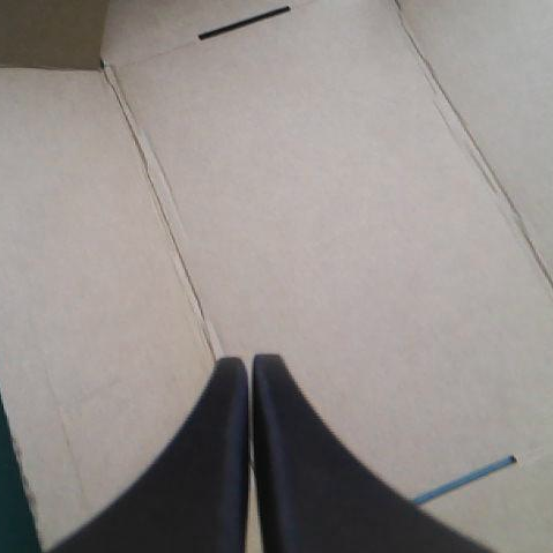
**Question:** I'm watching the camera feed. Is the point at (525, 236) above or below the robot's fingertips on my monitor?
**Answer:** above

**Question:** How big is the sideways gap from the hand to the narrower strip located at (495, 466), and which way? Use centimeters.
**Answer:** 11.7 cm right

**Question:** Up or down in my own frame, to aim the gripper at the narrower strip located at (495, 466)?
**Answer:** down

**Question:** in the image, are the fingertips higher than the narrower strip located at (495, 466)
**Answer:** yes

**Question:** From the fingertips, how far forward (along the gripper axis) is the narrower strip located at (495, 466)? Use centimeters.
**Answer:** 11.4 cm

